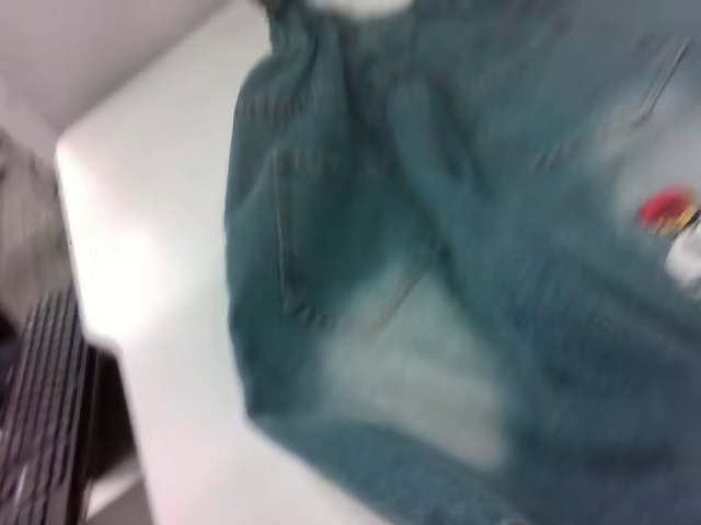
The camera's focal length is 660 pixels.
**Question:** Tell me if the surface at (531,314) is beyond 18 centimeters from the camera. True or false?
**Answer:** True.

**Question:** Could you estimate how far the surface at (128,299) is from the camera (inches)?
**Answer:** 20.5 inches.

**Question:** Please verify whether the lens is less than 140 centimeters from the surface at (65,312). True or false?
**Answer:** True.

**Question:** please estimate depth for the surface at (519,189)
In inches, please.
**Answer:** 14.8 inches.

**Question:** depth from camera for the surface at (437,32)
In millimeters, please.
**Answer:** 522 millimeters.

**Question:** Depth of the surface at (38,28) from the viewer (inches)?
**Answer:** 29.3 inches.

